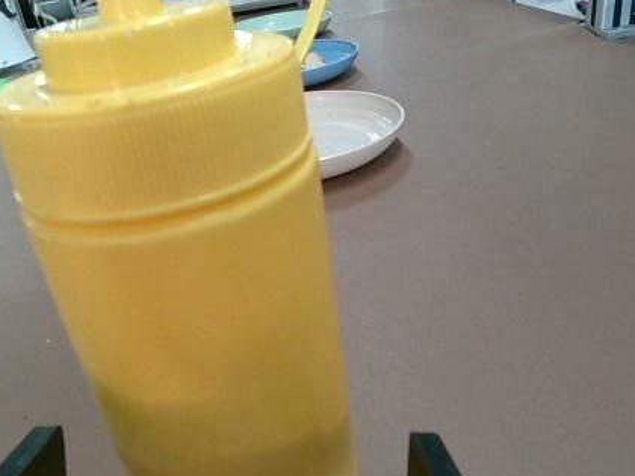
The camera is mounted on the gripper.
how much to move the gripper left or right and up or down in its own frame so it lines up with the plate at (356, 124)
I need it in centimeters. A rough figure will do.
You'd move 8 cm right and 11 cm up.
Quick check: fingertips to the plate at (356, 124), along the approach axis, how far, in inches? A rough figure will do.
Approx. 15 in.
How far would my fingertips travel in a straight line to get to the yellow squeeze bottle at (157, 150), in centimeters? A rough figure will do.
Estimated at 10 cm.
